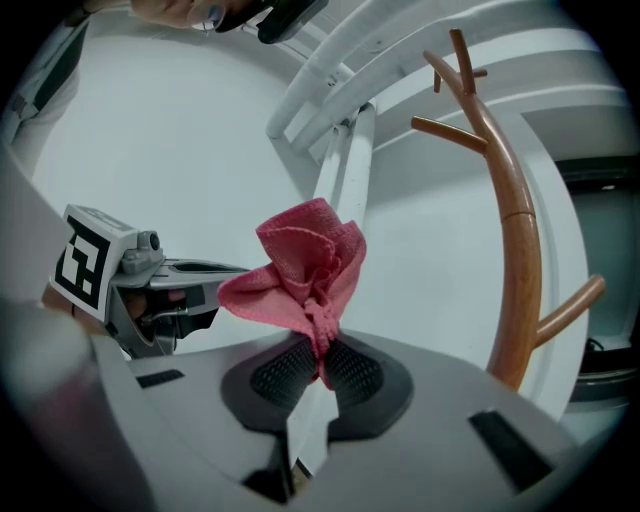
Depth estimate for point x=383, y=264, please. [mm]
The camera is 507 millimetres from point x=383, y=264.

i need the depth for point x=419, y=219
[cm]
43.9 centimetres.

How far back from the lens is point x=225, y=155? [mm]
Somewhere near 601 millimetres.

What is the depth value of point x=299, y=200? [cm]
About 84.4 centimetres.

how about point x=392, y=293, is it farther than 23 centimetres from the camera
yes

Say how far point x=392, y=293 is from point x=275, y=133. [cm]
approx 99.5 centimetres

